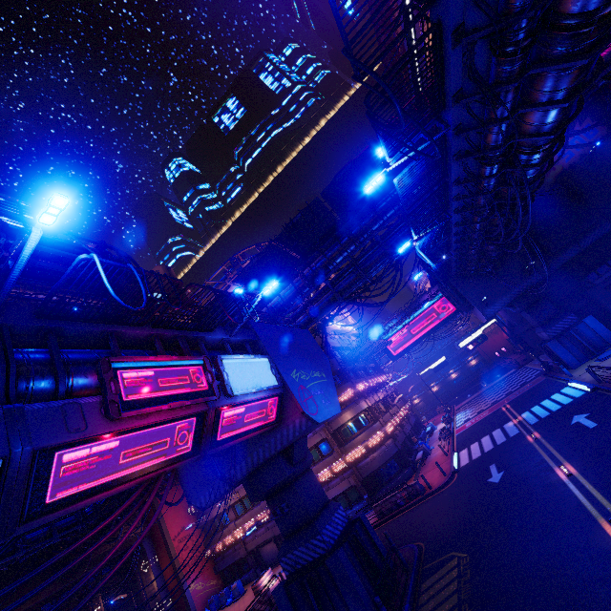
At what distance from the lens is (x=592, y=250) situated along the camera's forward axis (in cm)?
2636

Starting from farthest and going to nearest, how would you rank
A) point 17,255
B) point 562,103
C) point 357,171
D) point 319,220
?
1. point 319,220
2. point 357,171
3. point 562,103
4. point 17,255

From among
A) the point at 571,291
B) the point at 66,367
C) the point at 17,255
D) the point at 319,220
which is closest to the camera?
the point at 17,255

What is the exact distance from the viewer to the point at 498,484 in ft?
54.1

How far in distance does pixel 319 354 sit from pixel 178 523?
92.2 ft

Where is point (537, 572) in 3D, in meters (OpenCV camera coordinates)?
(7.32, 8.44, 9.66)

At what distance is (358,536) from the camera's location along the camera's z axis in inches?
583

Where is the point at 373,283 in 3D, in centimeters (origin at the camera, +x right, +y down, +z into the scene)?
(519, -171, 2325)

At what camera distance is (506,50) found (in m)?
7.54

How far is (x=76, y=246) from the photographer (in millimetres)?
17266

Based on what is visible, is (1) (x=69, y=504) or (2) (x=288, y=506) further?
(2) (x=288, y=506)

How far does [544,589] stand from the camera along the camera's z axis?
8938mm

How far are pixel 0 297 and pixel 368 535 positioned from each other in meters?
17.8

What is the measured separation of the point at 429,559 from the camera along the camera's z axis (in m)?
14.2

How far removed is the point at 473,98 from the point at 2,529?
48.3 ft

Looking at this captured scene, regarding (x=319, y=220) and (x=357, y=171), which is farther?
(x=319, y=220)

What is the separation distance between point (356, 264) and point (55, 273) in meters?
19.0

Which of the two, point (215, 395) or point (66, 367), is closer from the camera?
point (66, 367)

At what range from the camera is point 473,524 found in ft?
47.7

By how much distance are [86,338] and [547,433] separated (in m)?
23.8

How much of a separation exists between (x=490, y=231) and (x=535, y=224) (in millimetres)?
9991

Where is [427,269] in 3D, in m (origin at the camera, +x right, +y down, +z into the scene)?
(8.65, -2.55, 21.72)

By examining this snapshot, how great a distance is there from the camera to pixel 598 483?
1155 cm
